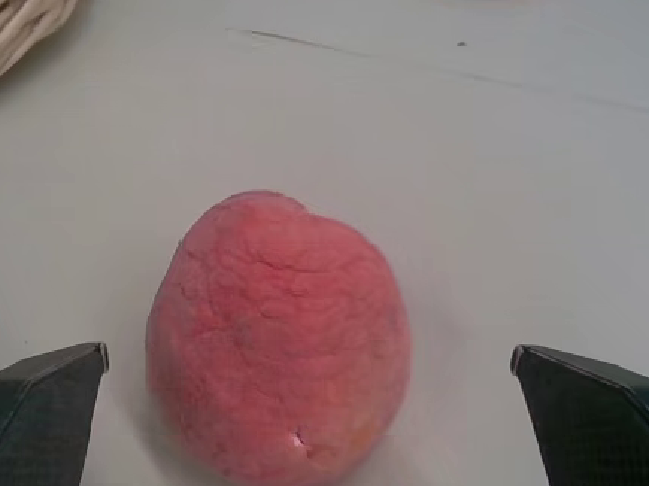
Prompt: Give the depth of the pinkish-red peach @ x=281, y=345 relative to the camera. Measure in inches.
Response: 4.6 in or so.

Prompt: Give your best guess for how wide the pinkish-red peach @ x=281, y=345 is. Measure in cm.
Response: Probably around 5.9 cm.

